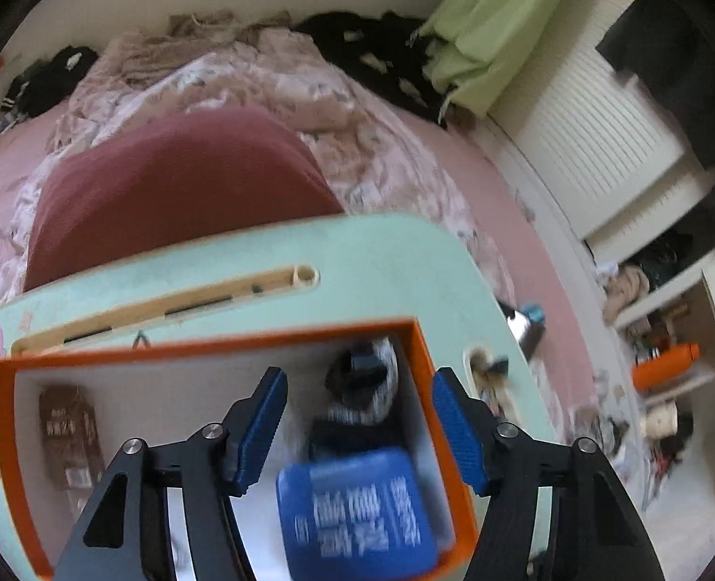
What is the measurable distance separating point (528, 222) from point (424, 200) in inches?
15.44

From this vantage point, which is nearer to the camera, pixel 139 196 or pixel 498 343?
pixel 139 196

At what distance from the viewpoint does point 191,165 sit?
0.604 ft

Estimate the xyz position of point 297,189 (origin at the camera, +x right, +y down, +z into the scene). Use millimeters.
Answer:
(-49, -83, 226)

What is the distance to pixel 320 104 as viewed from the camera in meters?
0.444

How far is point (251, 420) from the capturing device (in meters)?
0.076

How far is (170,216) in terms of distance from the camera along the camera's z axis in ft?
0.606

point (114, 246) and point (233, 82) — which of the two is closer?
point (114, 246)

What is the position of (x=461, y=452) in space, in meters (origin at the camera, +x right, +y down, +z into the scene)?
(0.032, 0.050, 0.075)

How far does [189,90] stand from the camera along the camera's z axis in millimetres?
326

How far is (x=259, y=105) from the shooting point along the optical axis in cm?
39.1

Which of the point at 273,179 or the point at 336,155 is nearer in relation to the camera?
the point at 273,179

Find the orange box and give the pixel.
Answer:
[10, 435]

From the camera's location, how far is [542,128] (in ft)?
1.958

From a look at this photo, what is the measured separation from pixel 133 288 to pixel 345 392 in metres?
0.165

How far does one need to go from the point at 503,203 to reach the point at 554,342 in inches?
15.19

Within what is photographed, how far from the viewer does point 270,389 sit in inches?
3.59

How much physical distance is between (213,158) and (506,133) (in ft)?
2.813
